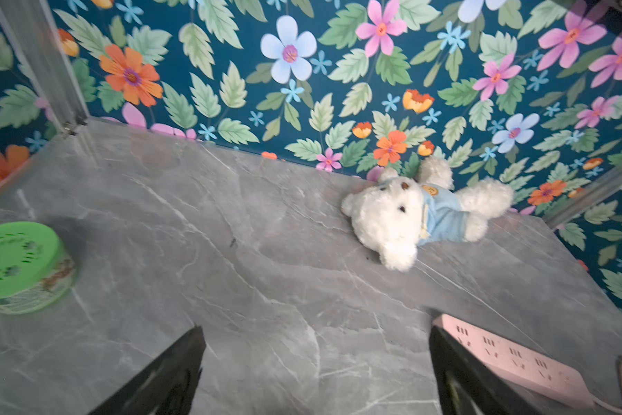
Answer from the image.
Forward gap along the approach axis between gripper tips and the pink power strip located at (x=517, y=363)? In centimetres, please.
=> 13.4 centimetres
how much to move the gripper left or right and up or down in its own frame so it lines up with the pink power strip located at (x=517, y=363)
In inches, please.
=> right by 10.8 inches, then down by 9.4 inches
